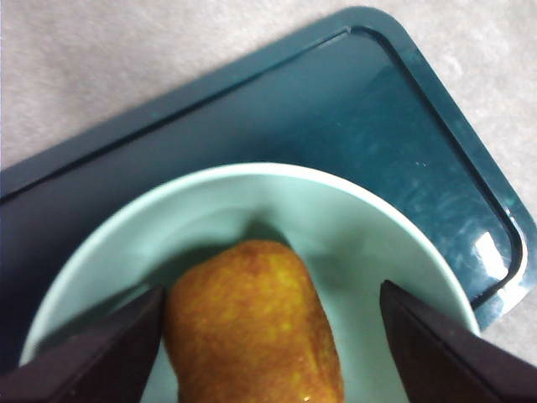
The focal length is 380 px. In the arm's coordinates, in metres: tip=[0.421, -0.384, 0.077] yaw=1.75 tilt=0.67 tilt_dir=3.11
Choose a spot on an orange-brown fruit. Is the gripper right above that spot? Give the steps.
Orange-brown fruit: pixel (252, 323)
Going straight down, the gripper lands at: (277, 293)
Gap right in the image ≈ -0.010 m
Gap up in the image ≈ -0.008 m
Image right, in the arm's axes = (cos(yaw), sin(yaw)) = (cos(1.75), sin(1.75)) = (-0.178, 0.984)
Image up, in the arm's axes = (-sin(yaw), cos(yaw)) = (-0.984, -0.178)
Move = gap right · image right + gap up · image up = -0.010 · (-0.178, 0.984) + (-0.008) · (-0.984, -0.178) = (0.010, -0.008) m
New position = tip + move = (0.421, -0.384) + (0.010, -0.008) = (0.431, -0.392) m
Distance to move = √(0.010² + (-0.008)²) = 0.013 m
Lined up (within 0.02 m)? 0.013 < 0.02, so yes
